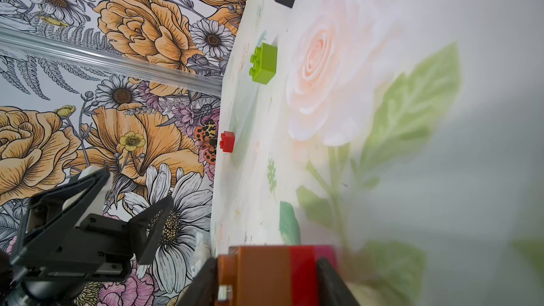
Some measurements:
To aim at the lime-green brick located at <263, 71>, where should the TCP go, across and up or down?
0.006 metres left and 0.054 metres up.

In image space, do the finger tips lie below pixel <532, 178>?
Yes.

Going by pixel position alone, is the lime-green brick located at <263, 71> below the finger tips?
No.

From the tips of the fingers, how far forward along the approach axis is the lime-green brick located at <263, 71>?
0.186 metres.

